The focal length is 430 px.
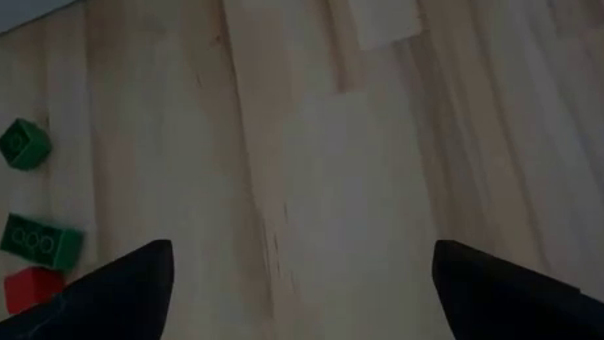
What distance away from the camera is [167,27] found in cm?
35.2

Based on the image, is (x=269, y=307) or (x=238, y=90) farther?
(x=238, y=90)

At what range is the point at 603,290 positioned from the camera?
0.233m

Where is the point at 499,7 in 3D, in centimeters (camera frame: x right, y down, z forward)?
(12.3, -10.2, 28.0)

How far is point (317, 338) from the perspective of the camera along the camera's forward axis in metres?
0.266

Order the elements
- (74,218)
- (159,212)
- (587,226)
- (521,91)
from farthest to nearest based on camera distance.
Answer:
(74,218) > (159,212) > (521,91) > (587,226)

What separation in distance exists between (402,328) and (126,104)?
27.0cm

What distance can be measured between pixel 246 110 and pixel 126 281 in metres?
0.246

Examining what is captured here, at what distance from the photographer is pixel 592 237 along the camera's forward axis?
0.239 m

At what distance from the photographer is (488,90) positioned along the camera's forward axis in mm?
271

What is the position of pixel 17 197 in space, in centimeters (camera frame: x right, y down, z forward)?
(-25.6, 2.4, 36.1)

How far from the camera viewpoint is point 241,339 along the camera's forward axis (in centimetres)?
27.8

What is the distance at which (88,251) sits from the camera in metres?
0.327

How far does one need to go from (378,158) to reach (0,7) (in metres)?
0.368

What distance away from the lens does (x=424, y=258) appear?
0.259 meters

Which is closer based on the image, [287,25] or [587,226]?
[587,226]

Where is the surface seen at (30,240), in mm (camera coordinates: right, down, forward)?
(-215, 56, 318)

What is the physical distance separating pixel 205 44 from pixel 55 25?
0.173m

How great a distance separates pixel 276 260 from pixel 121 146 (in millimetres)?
163

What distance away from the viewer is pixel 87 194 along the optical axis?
0.339m

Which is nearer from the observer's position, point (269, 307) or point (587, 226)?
point (587, 226)

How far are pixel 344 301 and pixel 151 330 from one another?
0.192m

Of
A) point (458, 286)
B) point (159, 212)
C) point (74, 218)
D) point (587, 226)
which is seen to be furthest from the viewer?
point (74, 218)
